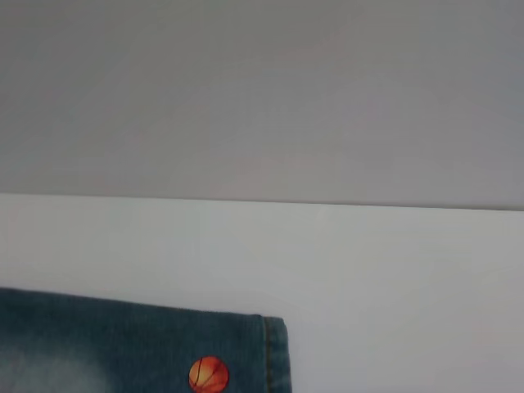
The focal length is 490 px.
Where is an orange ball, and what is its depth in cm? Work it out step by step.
Location: (208, 374)
Edges: (189, 374), (228, 374)
Span in the image = 228 - 189 = 39 px
Physical span ≈ 2.6 cm
Depth = focal length × physical span / span in the image = 490 × 2.6 / 39 = 32.7 cm
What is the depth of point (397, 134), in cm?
42.0
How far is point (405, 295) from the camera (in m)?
0.412
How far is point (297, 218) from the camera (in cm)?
46.5
